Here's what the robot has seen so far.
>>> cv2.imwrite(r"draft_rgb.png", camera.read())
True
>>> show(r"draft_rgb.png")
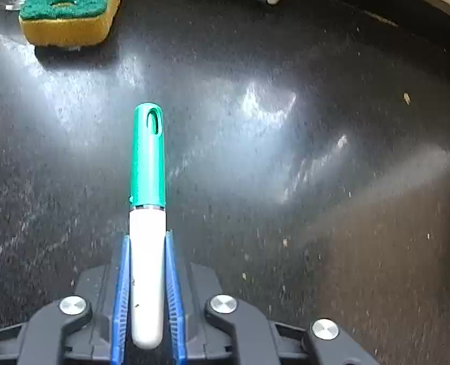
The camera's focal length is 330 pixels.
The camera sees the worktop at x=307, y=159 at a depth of 0.18 m.
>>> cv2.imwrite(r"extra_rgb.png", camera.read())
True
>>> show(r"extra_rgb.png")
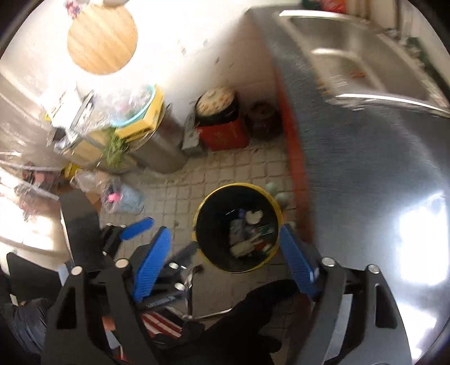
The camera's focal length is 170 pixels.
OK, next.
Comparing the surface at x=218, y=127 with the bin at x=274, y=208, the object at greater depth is the surface at x=218, y=127.
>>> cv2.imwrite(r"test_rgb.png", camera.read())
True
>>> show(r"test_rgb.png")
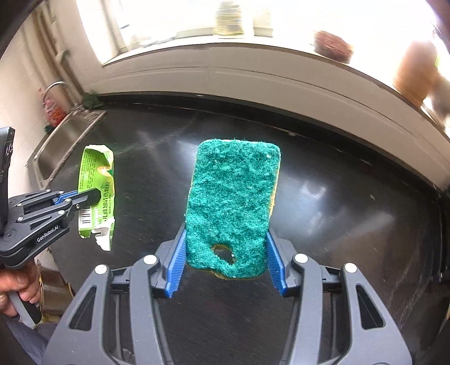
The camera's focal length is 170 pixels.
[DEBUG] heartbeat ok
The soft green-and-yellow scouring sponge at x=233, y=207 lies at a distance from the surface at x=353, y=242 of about 0.22 m.
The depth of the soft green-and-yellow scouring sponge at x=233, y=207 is 0.11 m.
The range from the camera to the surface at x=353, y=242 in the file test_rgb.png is 0.20 m.
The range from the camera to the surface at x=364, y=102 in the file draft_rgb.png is 0.20 m.
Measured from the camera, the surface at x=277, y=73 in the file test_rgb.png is 0.24 m away.
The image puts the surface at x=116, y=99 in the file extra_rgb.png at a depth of 0.67 m.
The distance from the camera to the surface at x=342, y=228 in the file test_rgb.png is 0.21 m.
